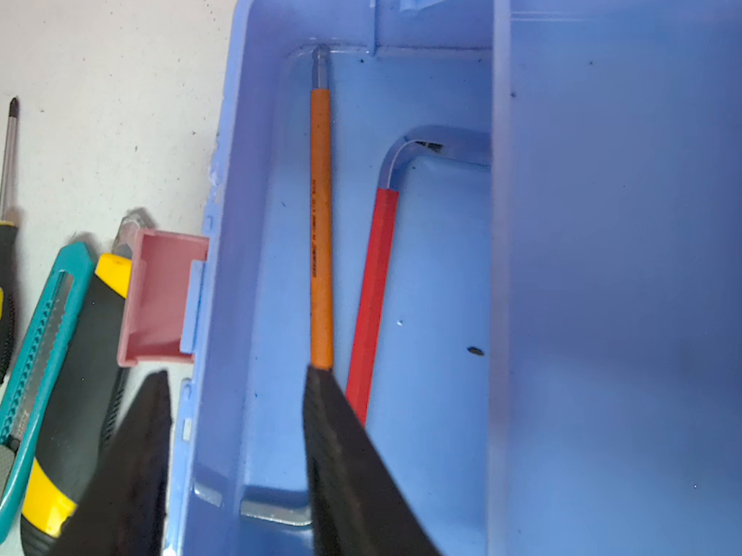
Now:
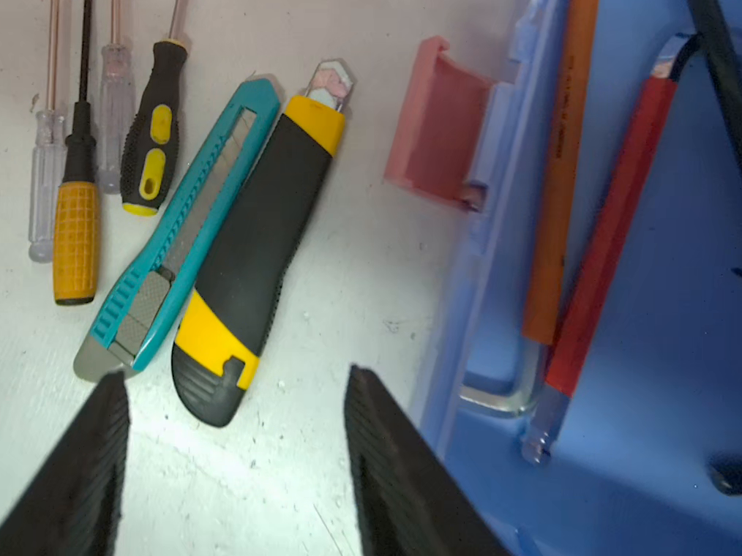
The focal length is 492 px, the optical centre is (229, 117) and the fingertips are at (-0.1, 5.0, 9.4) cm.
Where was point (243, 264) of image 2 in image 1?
[70, 425]
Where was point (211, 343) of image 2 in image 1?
[49, 508]
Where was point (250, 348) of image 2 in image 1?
[82, 507]
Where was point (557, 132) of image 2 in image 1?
[309, 253]
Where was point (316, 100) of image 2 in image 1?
[119, 255]
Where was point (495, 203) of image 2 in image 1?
[198, 365]
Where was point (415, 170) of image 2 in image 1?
[135, 350]
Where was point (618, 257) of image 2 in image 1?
[373, 358]
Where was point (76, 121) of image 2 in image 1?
out of view
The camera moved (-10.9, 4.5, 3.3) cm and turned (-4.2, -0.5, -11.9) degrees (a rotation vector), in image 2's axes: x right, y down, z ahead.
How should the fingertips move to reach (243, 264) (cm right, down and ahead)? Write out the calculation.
Match in image 1: (70, 425)
Lens distortion: small
With the camera's turn undone = (70, 425) rotated by (4.2, 0.5, 11.9) degrees = (27, 340)
Disparity in x = 27 - 243 = -216 px
Pixels from centre = 27 - 229 = -202 px
Depth = (focal length * move right - pixels from centre * move ahead) / disparity = (492 * (-10.9) - (-202) * 3.3) / (-216) = (-5362.8 - (-666.6)) / (-216) = -4696.2 / (-216) = 21.7 cm
Right of the camera: about 0.6 cm
Down from the camera: about 6.1 cm
From the fingertips = (right, down, depth) - fingertips = (0.6, 6.1, 21.7) - (-0.1, 5.0, 9.4) = (0.7, 1.1, 12.3) cm
Between the fingers? no
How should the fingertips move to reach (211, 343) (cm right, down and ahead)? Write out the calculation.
Match in image 1: (49, 508)
Lens distortion: small
With the camera's turn undone = (49, 508) rotated by (4.2, 0.5, 11.9) degrees = (-6, 410)
Disparity in x = -6 - 211 = -217 px
Pixels from centre = -6 - 229 = -235 px
Depth = (focal length * move right - pixels from centre * move ahead) / disparity = (492 * (-10.9) - (-235) * 3.3) / (-217) = (-5362.8 - (-775.5)) / (-217) = -4587.3 / (-217) = 21.1 cm
Right of the camera: about -0.8 cm
Down from the camera: about 9.1 cm
From the fingertips = (right, down, depth) - fingertips = (-0.8, 9.1, 21.1) - (-0.1, 5.0, 9.4) = (-0.7, 4.1, 11.7) cm
Between the fingers? no
